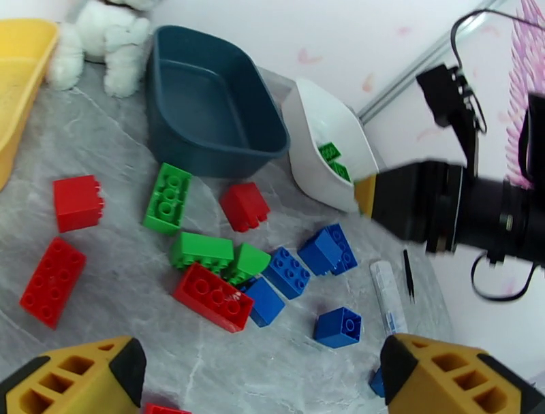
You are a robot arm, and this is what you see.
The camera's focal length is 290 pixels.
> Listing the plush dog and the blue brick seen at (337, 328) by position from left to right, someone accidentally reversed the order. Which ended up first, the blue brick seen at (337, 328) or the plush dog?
the blue brick
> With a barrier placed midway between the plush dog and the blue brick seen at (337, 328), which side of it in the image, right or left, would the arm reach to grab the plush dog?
left
